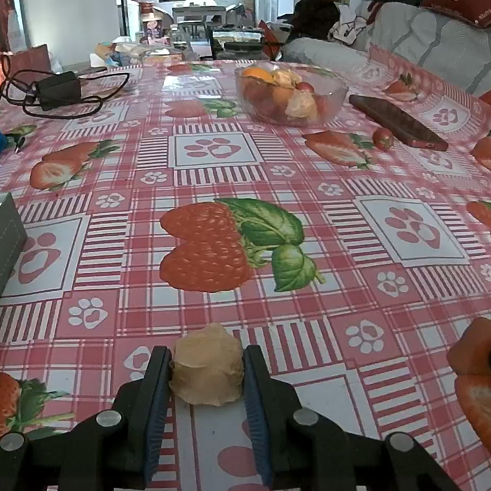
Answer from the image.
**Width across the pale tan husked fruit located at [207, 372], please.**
24 millimeters.

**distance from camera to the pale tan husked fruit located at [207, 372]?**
104 millimeters.

